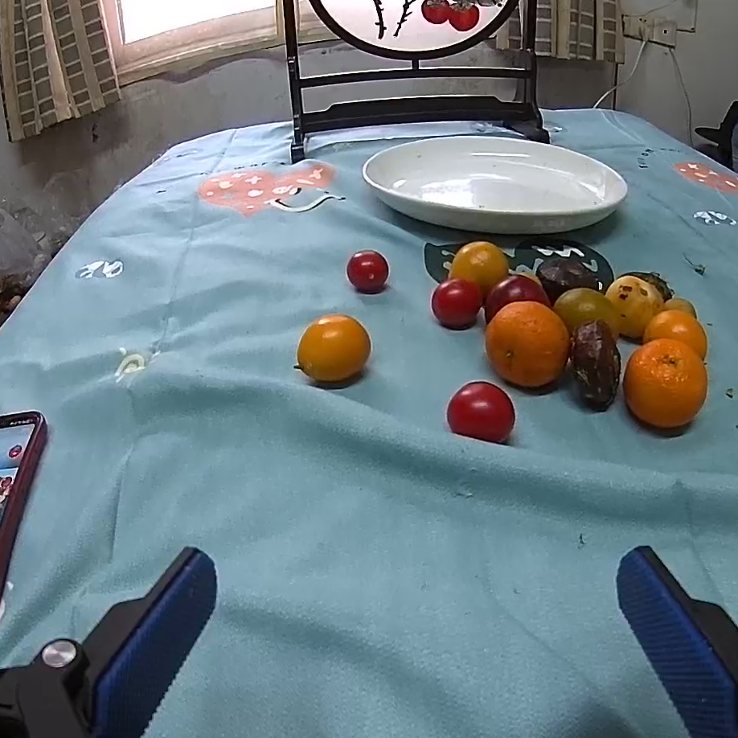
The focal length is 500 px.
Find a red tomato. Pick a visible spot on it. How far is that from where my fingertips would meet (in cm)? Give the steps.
Where the fingertips would meet: at (415, 537), depth ≈ 13.1 cm
Red tomato: at (480, 412), depth ≈ 22.0 cm
Ahead = object depth − fingertip depth = 22.0 − 13.1 = 8.9 cm
Right of the fingertips ≈ 2.9 cm
Down from the fingertips ≈ -3.3 cm
Distance = √(ahead² + right² + down²) = √(8.9² + 2.9² + (-3.3)²) = 9.9 cm
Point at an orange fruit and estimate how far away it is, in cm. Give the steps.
Position in the image: (525, 339)
Edge pixels: (526, 301), (526, 387)
Size in the image = 387 − 301 = 86 px
True size ≈ 4.4 cm
Distance from the camera = focal length × true size ÷ size in the image = 500 × 4.4 ÷ 86 = 25.6 cm
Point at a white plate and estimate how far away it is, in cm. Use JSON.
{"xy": [471, 183], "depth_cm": 47.6}
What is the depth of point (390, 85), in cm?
109.3
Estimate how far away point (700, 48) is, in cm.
103.5
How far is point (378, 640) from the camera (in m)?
0.153
